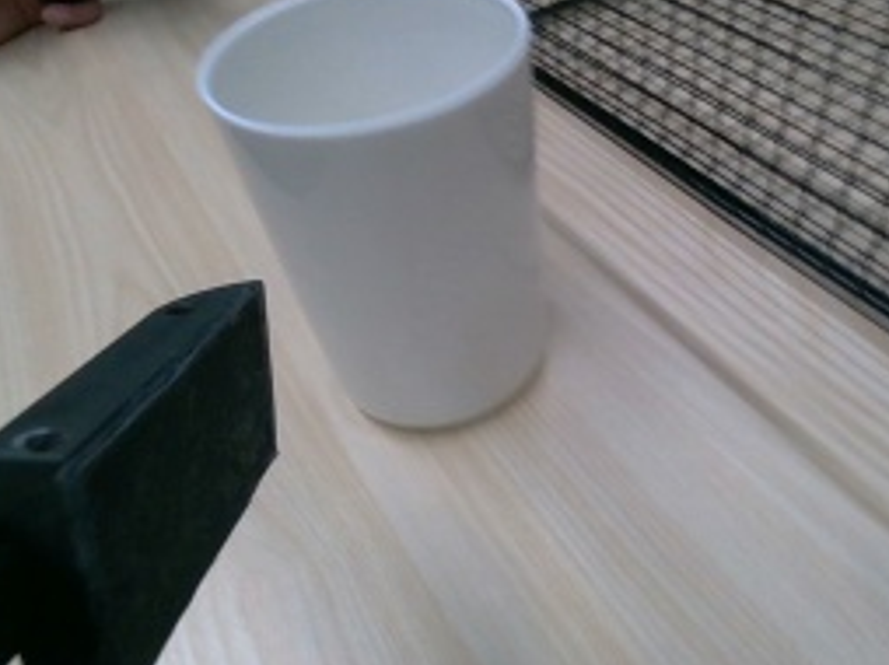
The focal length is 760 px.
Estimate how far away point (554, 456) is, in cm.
20.6
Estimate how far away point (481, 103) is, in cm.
15.0
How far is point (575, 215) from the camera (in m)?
0.279
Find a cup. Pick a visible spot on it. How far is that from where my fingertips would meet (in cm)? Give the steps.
Where the fingertips would meet: at (587, 303), depth ≈ 11.2 cm
Cup: at (390, 190), depth ≈ 15.2 cm
Ahead = object depth - fingertip depth = 15.2 - 11.2 = 4.0 cm
Right of the fingertips ≈ -3.6 cm
Down from the fingertips ≈ -2.0 cm
Total distance = sqrt(ahead^2 + right^2 + down^2) = sqrt(4.0^2 + (-3.6)^2 + (-2.0)^2) = 5.7 cm
